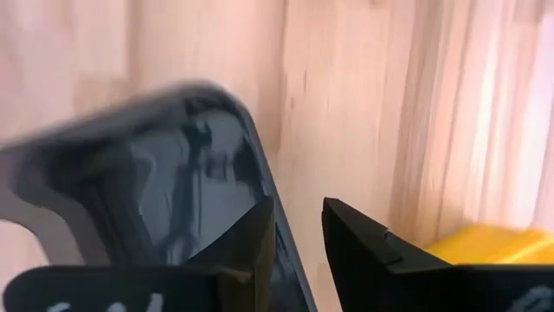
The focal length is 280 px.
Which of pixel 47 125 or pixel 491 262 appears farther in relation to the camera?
pixel 47 125

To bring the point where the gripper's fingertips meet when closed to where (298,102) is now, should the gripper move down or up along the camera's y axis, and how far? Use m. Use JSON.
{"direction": "up", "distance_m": 0.068}

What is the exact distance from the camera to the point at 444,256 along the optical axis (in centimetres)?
24.0

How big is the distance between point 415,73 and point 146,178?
262mm

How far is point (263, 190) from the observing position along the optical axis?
26.2 cm

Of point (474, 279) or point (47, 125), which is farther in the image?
point (47, 125)

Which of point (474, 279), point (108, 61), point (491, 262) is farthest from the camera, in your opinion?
point (108, 61)

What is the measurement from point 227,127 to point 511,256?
242mm

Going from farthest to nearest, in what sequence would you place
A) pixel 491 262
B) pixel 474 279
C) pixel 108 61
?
pixel 108 61 → pixel 491 262 → pixel 474 279

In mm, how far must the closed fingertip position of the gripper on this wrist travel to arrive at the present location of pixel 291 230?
168

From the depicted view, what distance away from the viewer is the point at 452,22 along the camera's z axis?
0.250 meters

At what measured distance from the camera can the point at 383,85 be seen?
25.5 cm

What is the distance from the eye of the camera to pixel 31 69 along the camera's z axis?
0.794 feet

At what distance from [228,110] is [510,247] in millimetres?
247

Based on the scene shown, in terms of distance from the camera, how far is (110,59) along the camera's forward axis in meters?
0.243

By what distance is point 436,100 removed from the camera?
10.20 inches

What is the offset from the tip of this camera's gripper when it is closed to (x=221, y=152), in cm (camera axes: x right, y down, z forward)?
(-5.9, -2.3, 14.4)

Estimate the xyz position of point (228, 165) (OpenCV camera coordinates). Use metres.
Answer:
(-0.042, 0.007, 0.255)

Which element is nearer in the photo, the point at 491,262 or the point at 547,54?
the point at 491,262

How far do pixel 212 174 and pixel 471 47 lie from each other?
263 mm

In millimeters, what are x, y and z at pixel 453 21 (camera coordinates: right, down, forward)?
(161, -123, 250)

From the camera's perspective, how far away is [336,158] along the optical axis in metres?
0.263

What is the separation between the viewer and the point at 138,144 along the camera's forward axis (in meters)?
0.247

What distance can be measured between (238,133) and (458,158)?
8.32 inches

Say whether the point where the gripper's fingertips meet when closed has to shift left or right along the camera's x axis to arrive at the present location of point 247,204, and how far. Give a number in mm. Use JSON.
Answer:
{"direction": "left", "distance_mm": 36}

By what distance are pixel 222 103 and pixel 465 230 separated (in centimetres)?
26.0

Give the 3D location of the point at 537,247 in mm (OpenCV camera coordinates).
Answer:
(194, 66, 205)
